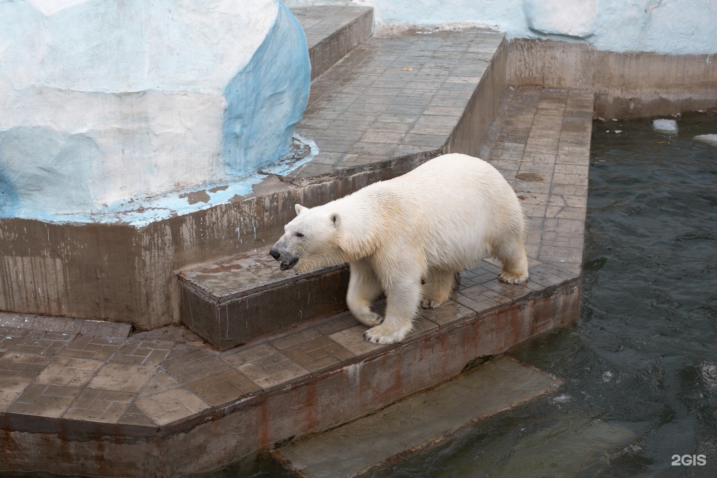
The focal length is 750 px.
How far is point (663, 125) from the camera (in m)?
11.578
